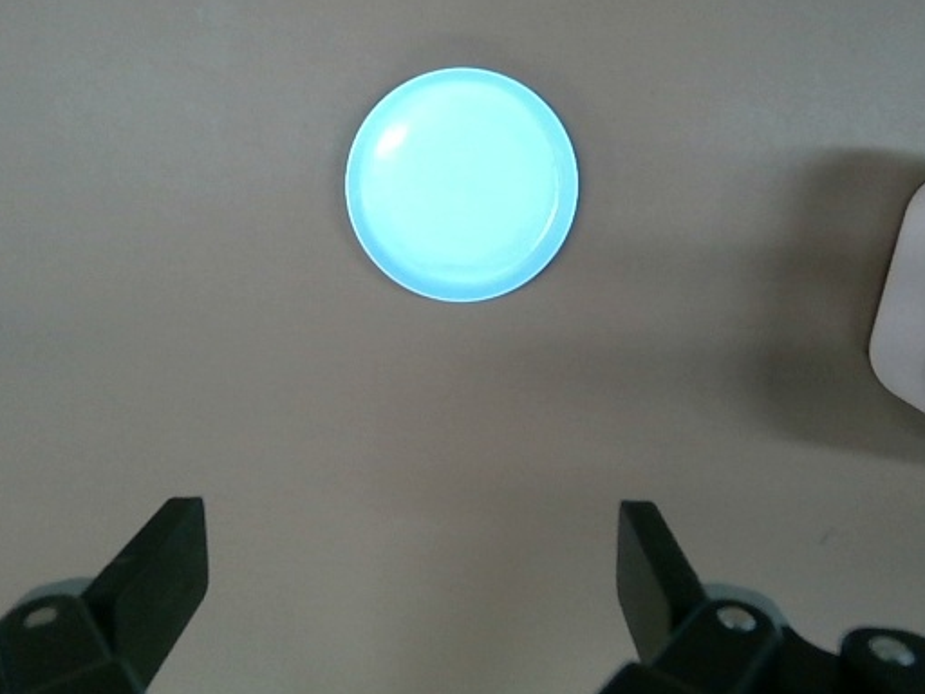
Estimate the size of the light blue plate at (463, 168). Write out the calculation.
Real size ≈ 18.6 cm
Opposite edges: (345, 185), (577, 185)
Size in pixels = 577 - 345 = 232 px
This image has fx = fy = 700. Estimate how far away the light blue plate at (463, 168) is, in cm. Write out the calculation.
Depth = focal length · real size / size in pixels = 700 · 18.6 / 232 = 56.1 cm
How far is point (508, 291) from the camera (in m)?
0.57
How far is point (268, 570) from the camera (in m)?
0.63
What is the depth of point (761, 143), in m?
0.57
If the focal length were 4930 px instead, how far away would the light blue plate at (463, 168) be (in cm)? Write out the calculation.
Depth = focal length · real size / size in pixels = 4930 · 18.6 / 232 = 395.2 cm
